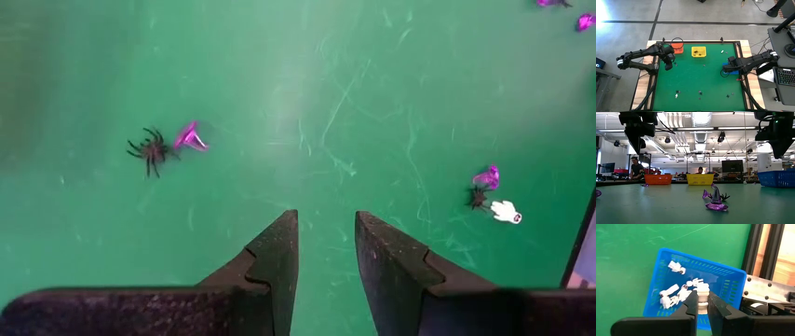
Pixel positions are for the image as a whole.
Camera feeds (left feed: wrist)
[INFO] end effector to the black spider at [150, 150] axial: 4.3 in
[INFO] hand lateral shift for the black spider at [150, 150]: 4.6 in to the left
